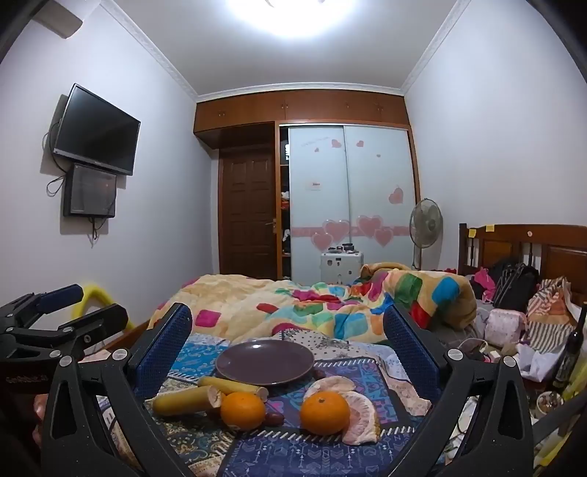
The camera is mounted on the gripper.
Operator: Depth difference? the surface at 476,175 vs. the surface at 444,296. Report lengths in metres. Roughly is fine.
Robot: That's about 0.6 meters.
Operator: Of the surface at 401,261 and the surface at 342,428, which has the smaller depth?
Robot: The surface at 342,428 is closer.
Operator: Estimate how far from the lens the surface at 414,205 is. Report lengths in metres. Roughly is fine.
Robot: It's about 2.2 meters away.
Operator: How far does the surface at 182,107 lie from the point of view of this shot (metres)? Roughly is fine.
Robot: 2.0 meters or so.
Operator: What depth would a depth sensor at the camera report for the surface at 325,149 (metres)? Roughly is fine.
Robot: Roughly 2.3 meters.
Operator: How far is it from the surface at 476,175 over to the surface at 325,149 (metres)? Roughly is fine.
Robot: My estimate is 1.6 meters.
